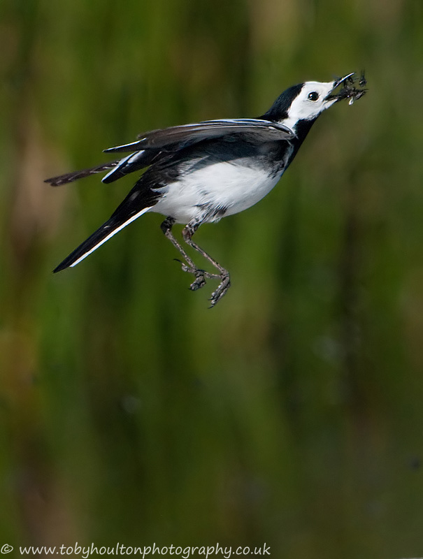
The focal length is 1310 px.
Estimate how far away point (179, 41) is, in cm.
85.4
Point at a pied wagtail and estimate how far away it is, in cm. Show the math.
Location: (210, 170)
Edge pixels: (56, 268), (364, 84)
Span in the image = √((364 - 56)² + (268 - 84)²) = 359 px
True span ≈ 17.5 cm
Distance = focal length × true span / span in the image = 1310 × 17.5 / 359 = 63.9 cm
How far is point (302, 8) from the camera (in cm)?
85.8
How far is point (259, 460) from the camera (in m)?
0.768
